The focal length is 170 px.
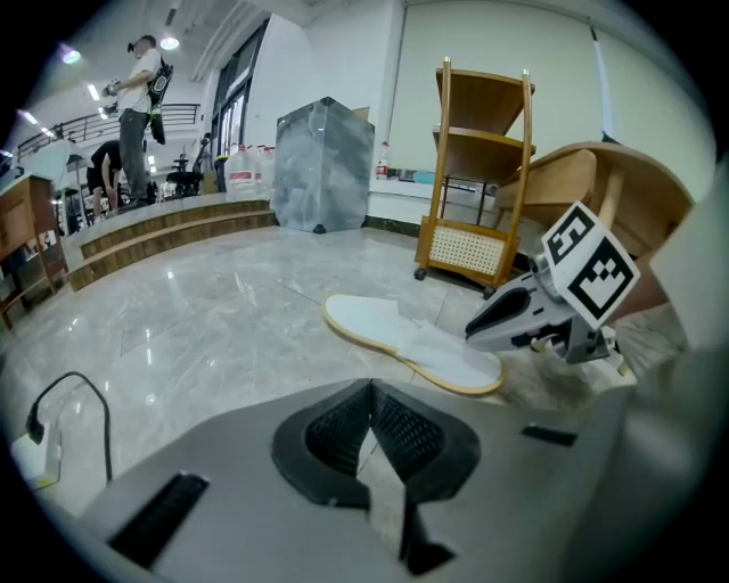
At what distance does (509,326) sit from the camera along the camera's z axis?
14.7 cm

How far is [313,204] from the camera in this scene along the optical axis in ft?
3.029

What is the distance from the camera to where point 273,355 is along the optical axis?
0.226 metres

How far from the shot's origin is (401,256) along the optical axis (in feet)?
2.371

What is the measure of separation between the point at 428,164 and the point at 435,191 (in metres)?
1.001

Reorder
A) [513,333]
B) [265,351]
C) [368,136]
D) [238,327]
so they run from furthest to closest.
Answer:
[368,136] → [238,327] → [265,351] → [513,333]

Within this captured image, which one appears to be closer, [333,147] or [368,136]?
[333,147]

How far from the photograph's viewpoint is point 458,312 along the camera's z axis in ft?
1.253

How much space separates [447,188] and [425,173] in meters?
0.232

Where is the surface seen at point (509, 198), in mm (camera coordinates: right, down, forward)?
(628, -405, 564)

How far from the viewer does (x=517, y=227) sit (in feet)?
1.177

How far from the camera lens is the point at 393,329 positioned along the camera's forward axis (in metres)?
0.279

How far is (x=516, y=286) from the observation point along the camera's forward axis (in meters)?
0.168

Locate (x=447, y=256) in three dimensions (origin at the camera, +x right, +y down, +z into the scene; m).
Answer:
(0.245, -0.103, 0.485)

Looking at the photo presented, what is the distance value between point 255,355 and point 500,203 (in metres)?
1.096

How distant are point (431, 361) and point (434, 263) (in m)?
0.356

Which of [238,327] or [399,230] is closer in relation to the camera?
[238,327]

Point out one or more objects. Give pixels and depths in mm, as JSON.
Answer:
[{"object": "wooden shelf", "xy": [478, 172], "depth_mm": 563}, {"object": "slipper", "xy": [410, 343], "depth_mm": 256}]
